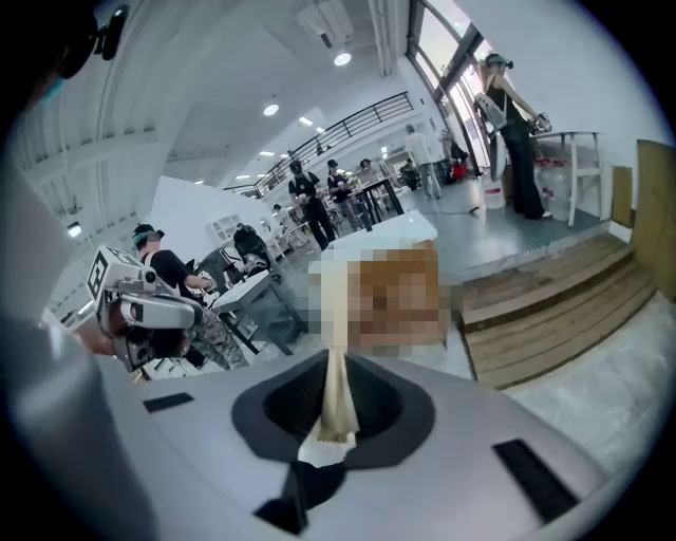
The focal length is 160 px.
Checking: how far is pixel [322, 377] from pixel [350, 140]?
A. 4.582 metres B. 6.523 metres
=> B.
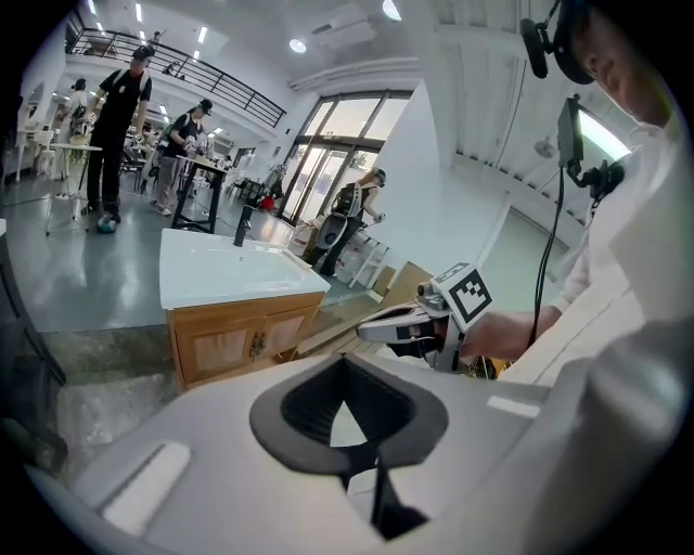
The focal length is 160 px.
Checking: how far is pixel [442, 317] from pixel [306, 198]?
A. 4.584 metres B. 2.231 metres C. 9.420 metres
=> A.
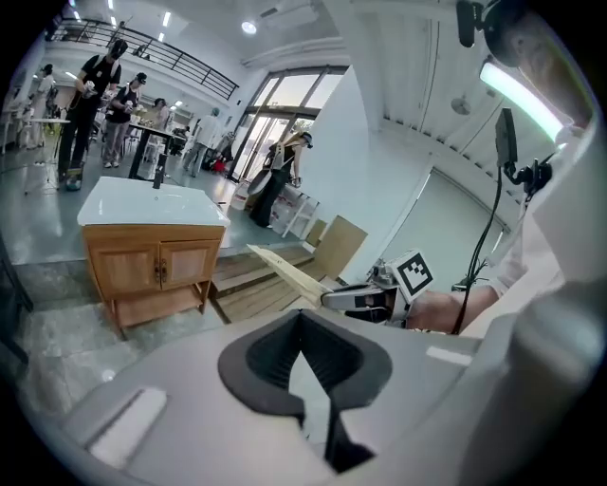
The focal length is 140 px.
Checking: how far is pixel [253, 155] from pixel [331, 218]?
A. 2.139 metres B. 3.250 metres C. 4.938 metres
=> B.
